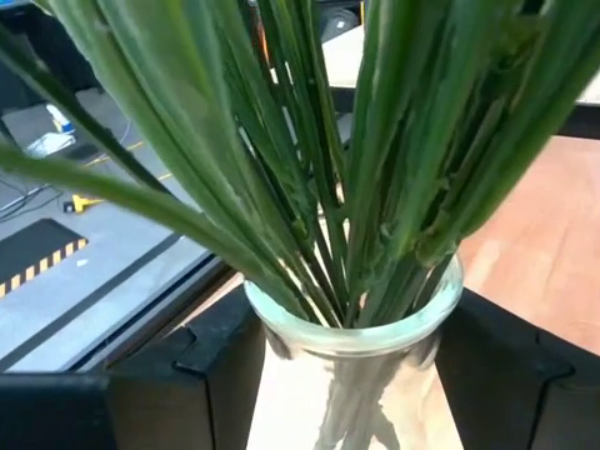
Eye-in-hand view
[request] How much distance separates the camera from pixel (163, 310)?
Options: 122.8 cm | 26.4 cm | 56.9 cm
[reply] 26.4 cm
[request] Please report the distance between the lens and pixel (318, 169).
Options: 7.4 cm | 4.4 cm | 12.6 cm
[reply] 7.4 cm
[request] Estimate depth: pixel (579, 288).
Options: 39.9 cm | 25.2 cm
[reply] 25.2 cm
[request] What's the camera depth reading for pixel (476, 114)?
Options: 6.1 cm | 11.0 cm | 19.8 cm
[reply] 6.1 cm
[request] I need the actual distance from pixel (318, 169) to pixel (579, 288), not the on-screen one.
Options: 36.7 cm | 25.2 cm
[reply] 25.2 cm
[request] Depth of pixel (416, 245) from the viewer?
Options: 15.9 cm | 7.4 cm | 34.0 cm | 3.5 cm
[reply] 7.4 cm
